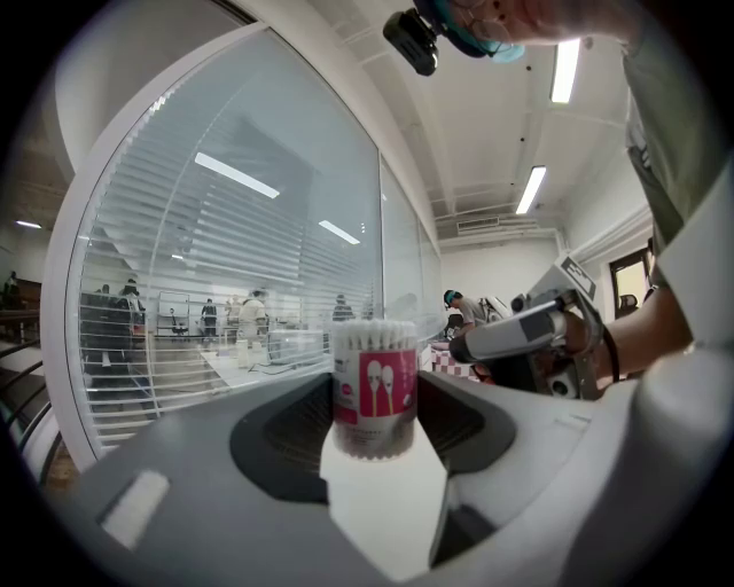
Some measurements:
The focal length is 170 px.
### How far does the camera sit from the container at pixel (374, 384), in inches?
about 2.9 inches

### How far does the camera sit from the point at (403, 134), in inches?
about 69.7 inches

### How far does the camera sit from the point at (283, 158), in inches?
about 16.5 inches

### How far does the camera sit from the point at (388, 156), in inches?
about 45.9 inches

### How far does the camera sit from the point at (387, 398), in inches?
about 2.8 inches

### How far does the camera sit from the point at (514, 181), in inches?
about 83.1 inches

### distance camera the point at (388, 208)
[inches]
about 43.4 inches

### The point at (284, 179) is how far from the camera, in inches?
about 16.9 inches

